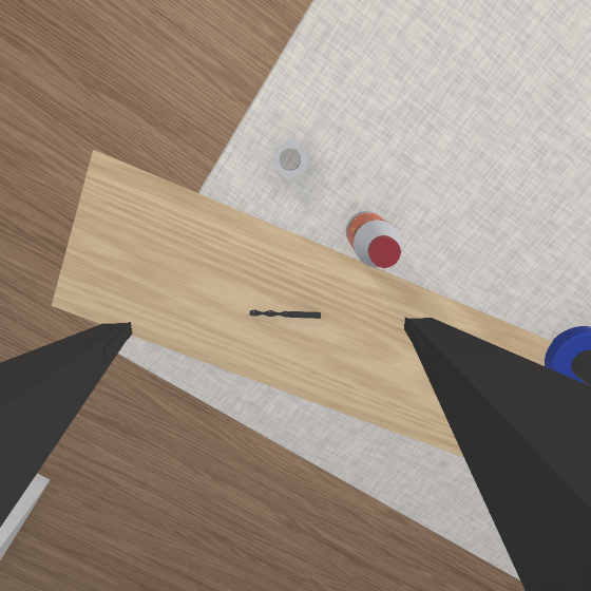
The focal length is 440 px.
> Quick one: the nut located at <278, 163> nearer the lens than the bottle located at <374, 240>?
no
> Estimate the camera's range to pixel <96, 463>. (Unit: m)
around 1.78 metres
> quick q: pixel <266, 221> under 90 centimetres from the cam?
yes
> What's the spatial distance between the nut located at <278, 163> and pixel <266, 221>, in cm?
around 7 centimetres
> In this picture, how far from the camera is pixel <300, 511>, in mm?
around 1863 millimetres
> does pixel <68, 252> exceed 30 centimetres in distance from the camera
yes
